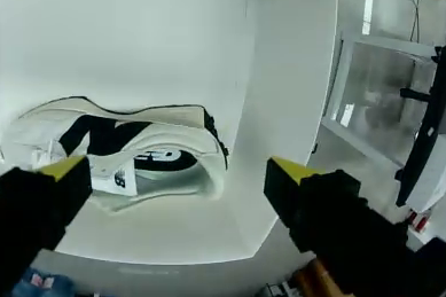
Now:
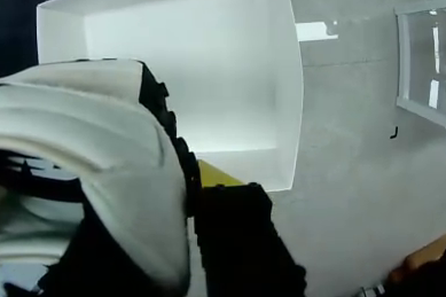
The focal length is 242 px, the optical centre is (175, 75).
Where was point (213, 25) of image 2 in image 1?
[181, 25]
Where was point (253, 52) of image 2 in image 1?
[227, 73]
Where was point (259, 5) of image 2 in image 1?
[250, 12]
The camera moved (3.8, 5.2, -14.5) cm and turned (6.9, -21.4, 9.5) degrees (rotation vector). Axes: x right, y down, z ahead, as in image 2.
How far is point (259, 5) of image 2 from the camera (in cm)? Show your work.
Match in image 1: (250, 12)
Lens distortion: too large to triangulate
Estimated depth ≈ 39.0 cm
